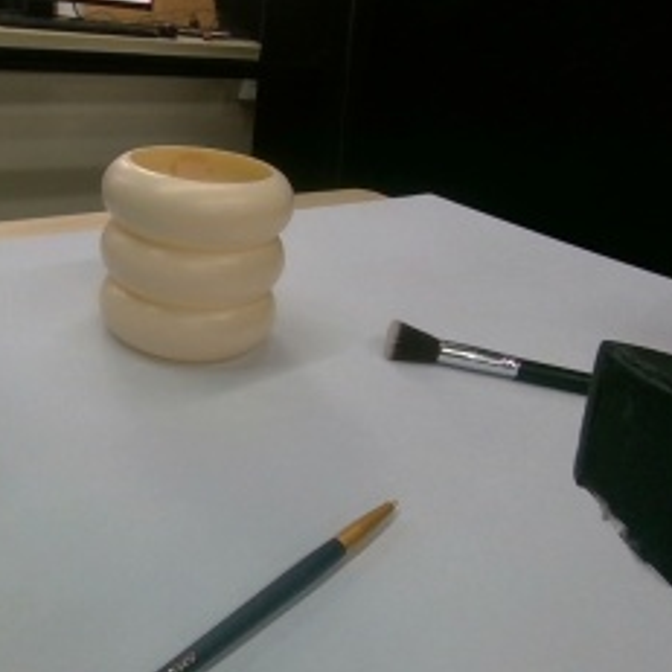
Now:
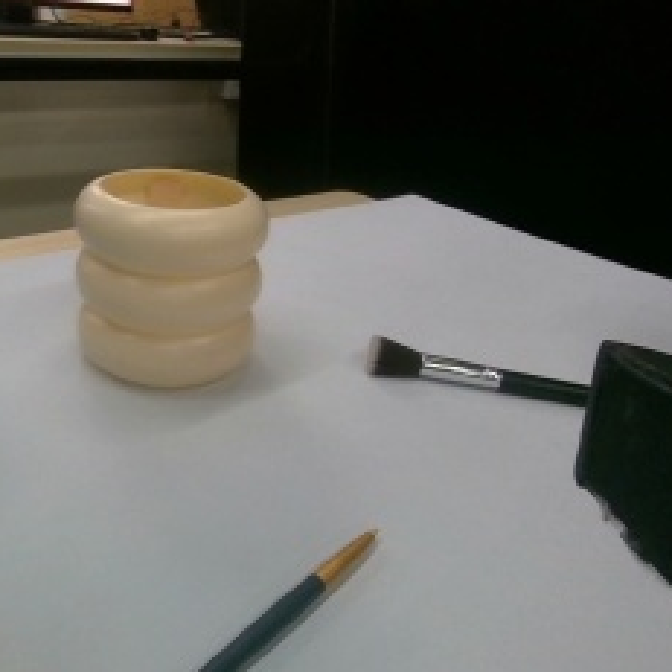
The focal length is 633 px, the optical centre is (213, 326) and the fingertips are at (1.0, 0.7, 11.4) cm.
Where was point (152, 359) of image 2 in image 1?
[175, 332]
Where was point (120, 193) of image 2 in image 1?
[148, 165]
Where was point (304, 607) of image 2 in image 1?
[325, 569]
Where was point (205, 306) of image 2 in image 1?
[228, 281]
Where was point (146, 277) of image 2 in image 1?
[172, 249]
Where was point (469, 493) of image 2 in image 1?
[485, 472]
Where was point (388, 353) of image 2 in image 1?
[406, 338]
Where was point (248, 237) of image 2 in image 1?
[273, 213]
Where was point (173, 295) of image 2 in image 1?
[197, 268]
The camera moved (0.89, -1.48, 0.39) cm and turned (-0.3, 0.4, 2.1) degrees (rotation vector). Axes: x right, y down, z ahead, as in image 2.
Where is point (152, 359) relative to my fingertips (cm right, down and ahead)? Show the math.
Same point in image 1: (175, 332)
Lens distortion: small
Without the rotation = (175, 332) rotated by (0.3, -0.4, -2.1) degrees = (171, 330)
Parallax in y = 330 - 359 = -29 px
Pixels from centre = 330 - 326 = 4 px
Depth = (focal length * move down - pixels from centre * move ahead) / parallax = (633 * (-1.48) - 4 * 0.39) / (-29) = (-936.84 - 1.56) / (-29) = -938.4 / (-29) = 32.4 cm
Right of the camera = (x - centre x) * depth / focal length = (152 - 213) * 32.4 / 633 = -3.1 cm
Down from the camera = (y - centre y) * depth / focal length = (359 - 326) * 32.4 / 633 = 1.7 cm
From the fingertips = (right, down, depth) - fingertips = (-3.1, 1.7, 32.4) - (1.0, 0.7, 11.4) = (-4.1, 1.0, 21.0) cm
Is that point where the fingertips would close? no
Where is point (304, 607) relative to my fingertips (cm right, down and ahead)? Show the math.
Same point in image 1: (325, 569)
Lens distortion: small
Without the rotation = (325, 569) rotated by (0.3, -0.4, -2.1) degrees = (329, 561)
Parallax in y = 561 - 607 = -46 px
Pixels from centre = 561 - 326 = 235 px
Depth = (focal length * move down - pixels from centre * move ahead) / parallax = (633 * (-1.48) - 235 * 0.39) / (-46) = (-936.84 - 91.65) / (-46) = -1028.49 / (-46) = 22.4 cm
Right of the camera = (x - centre x) * depth / focal length = (304 - 213) * 22.4 / 633 = 3.2 cm
Down from the camera = (y - centre y) * depth / focal length = (607 - 326) * 22.4 / 633 = 9.9 cm
From the fingertips = (right, down, depth) - fingertips = (3.2, 9.9, 22.4) - (1.0, 0.7, 11.4) = (2.2, 9.2, 11.0) cm
Is that point where the fingertips would close? no
